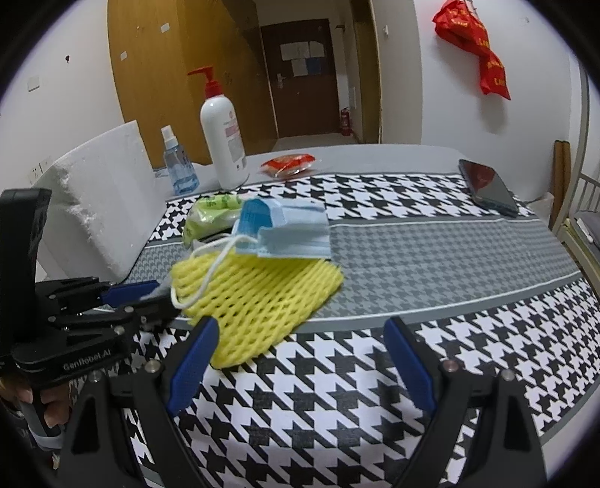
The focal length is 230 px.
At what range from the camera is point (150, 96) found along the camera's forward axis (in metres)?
0.946

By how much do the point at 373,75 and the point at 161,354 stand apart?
2834mm

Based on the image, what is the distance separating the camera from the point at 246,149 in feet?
6.538

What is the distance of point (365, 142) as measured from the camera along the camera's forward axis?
8.160 feet

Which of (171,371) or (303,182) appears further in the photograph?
(303,182)

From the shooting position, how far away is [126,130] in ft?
0.676

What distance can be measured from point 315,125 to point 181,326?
12.587 ft

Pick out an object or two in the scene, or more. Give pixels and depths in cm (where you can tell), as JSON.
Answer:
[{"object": "foam net", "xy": [263, 297]}, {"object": "worktop", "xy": [431, 244], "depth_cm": 19.0}, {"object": "green packet", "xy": [210, 214], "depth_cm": 21.7}, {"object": "face mask", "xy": [285, 232], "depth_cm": 14.0}, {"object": "dark phone", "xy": [488, 187], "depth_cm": 23.9}]

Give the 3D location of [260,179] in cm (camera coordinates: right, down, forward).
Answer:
(-6.2, -11.9, 34.4)

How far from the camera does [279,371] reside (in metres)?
0.128

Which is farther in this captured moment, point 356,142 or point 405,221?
point 356,142

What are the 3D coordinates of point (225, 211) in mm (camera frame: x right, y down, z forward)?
(-78, -45, 226)

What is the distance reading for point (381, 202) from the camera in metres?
0.251

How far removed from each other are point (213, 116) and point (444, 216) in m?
0.317

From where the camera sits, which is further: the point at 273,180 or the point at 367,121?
the point at 367,121

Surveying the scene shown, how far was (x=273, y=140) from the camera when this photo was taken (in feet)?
10.465

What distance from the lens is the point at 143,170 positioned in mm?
257

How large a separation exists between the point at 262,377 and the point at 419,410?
96 mm
